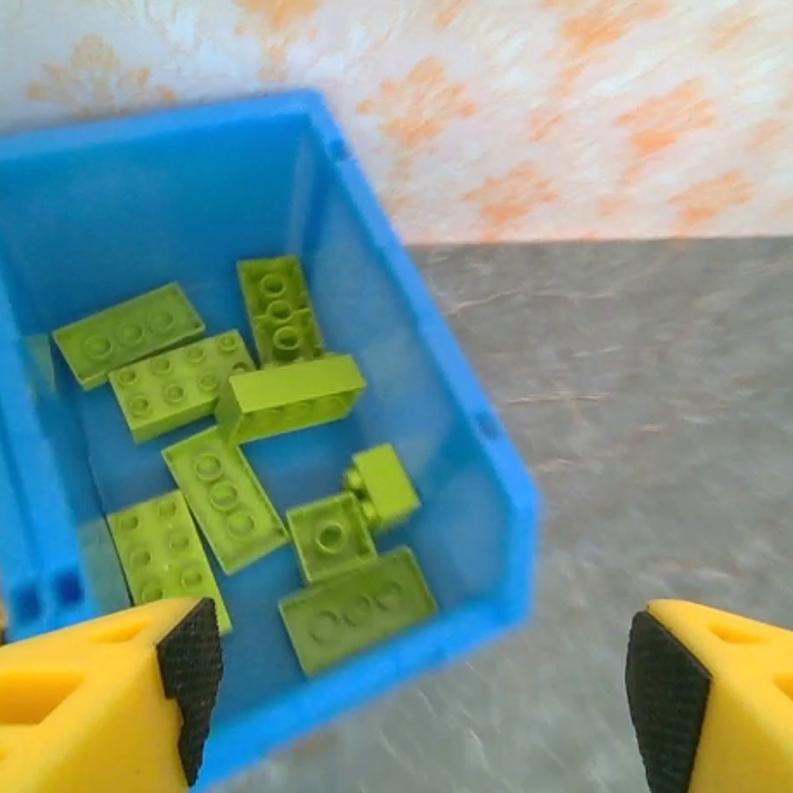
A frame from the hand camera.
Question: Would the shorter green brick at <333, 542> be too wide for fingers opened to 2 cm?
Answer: Yes

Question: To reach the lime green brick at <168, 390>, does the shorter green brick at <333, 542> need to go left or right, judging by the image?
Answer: Left

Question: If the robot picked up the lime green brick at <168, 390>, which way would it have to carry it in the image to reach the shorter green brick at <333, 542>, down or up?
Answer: Down

